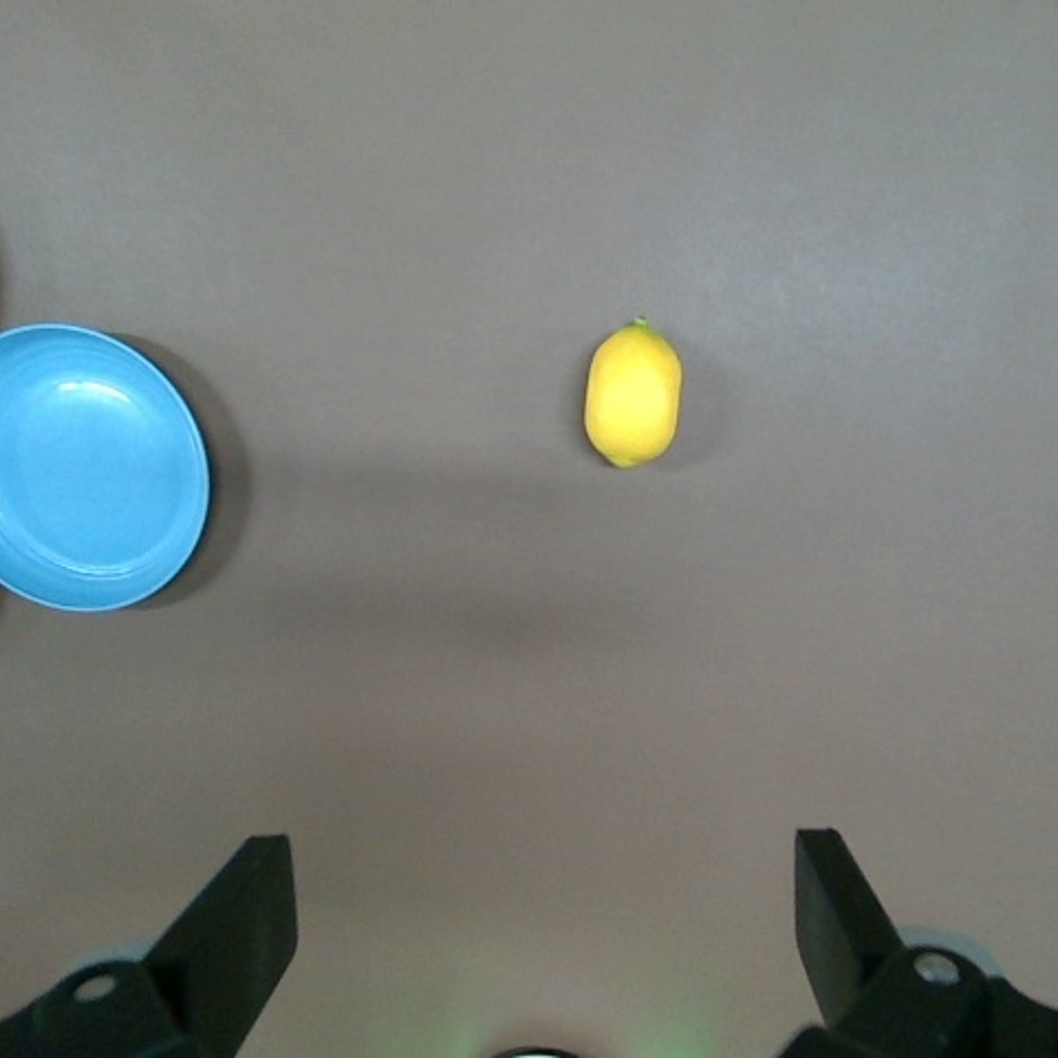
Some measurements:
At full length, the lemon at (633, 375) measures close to 4 inches.
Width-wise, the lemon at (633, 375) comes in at 2 inches.
